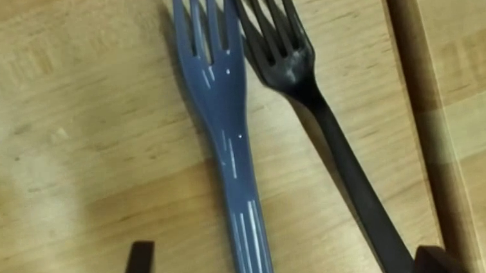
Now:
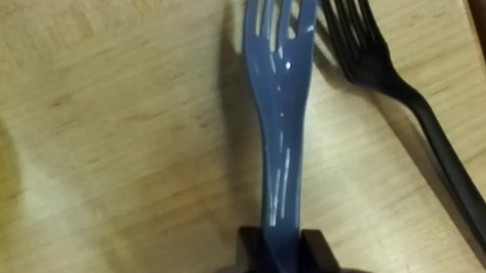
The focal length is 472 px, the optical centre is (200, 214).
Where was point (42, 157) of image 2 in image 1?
[2, 180]
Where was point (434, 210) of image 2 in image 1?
[359, 239]
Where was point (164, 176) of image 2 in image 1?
[115, 201]
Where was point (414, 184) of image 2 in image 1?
[343, 216]
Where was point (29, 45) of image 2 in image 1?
out of view
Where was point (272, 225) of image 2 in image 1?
moved
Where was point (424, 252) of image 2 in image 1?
out of view
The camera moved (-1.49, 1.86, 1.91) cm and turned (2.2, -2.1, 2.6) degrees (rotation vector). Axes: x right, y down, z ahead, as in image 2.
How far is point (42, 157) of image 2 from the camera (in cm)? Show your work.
Same point in image 1: (2, 180)
Lens distortion: small
Corrected for the turn = (2, 180) rotated by (-2.2, 2.1, -2.6) degrees = (21, 207)
Shift in y = 207 - 157 = 50 px
Pixels from centre = 207 - 214 = -7 px
Depth = (focal length * move down - pixels from centre * move ahead) / shift = (472 * 1.86 - (-7) * 1.91) / 50 = (877.92 - (-13.37)) / 50 = 891.29 / 50 = 17.8 cm
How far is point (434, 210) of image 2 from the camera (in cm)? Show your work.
Same point in image 1: (359, 239)
Lens distortion: small
Corrected for the turn = (359, 239) rotated by (-2.2, 2.1, -2.6) degrees = (380, 250)
Shift in x = 380 - 434 = -54 px
Pixels from centre = 380 - 200 = 180 px
Depth = (focal length * move right - pixels from centre * move ahead) / shift = (472 * (-1.49) - 180 * 1.91) / (-54) = (-703.28 - 343.8) / (-54) = -1047.08 / (-54) = 19.4 cm
